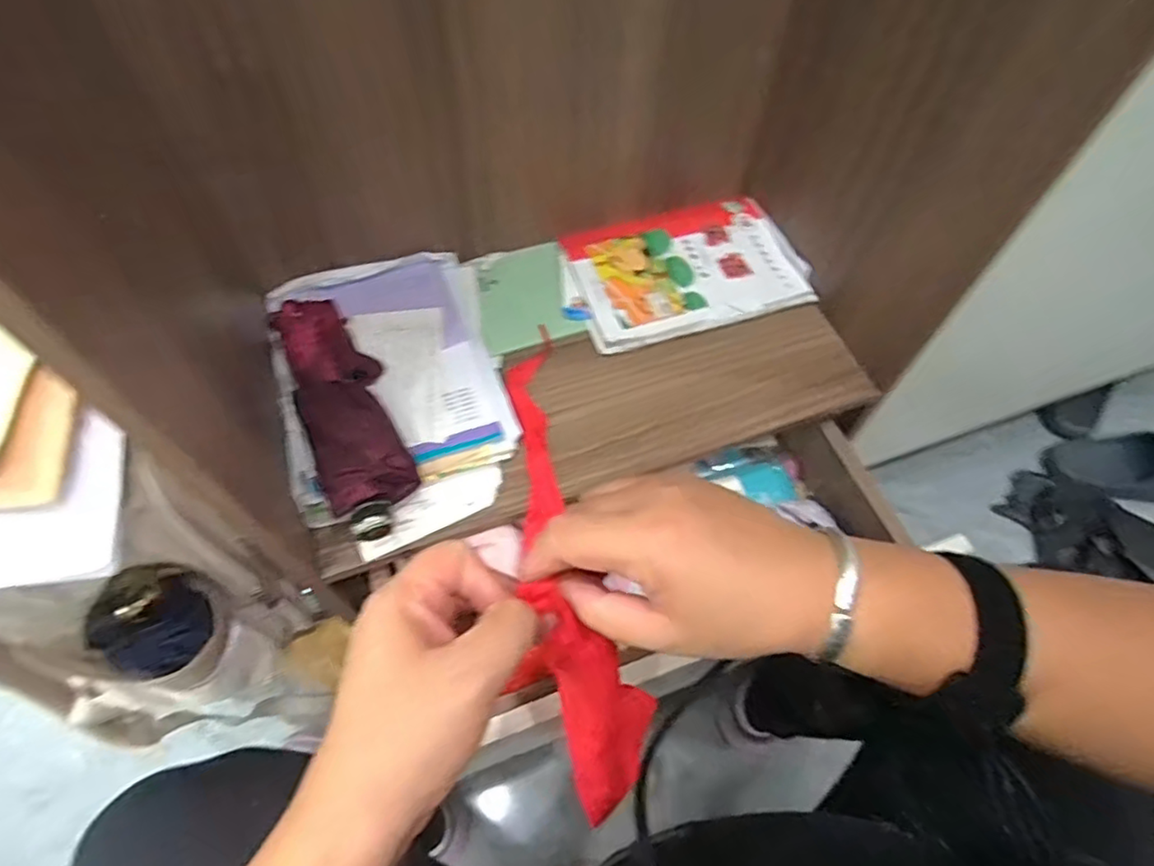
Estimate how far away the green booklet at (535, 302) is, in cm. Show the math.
Opposite edges: (503, 252), (534, 346)
Real size ≈ 11.6 cm
Apparent size = √((534 - 503)² + (346 - 252)²) = 99 px
Focal length ≈ 640 px
Distance from the camera = focal length · real size / apparent size = 640 · 11.6 / 99 = 75.0 cm
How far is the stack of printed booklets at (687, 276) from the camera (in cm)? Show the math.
Opposite edges: (587, 324), (810, 265)
Real size ≈ 27.8 cm
Apparent size = √((810 - 587)² + (324 - 265)²) = 231 px
Distance from the camera = focal length · real size / apparent size = 640 · 27.8 / 231 = 77.0 cm
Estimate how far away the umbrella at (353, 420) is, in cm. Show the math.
Opposite edges: (305, 300), (386, 536)
Real size ≈ 23.0 cm
Apparent size = √((386 - 305)² + (536 - 300)²) = 250 px
Distance from the camera = focal length · real size / apparent size = 640 · 23.0 / 250 = 58.9 cm
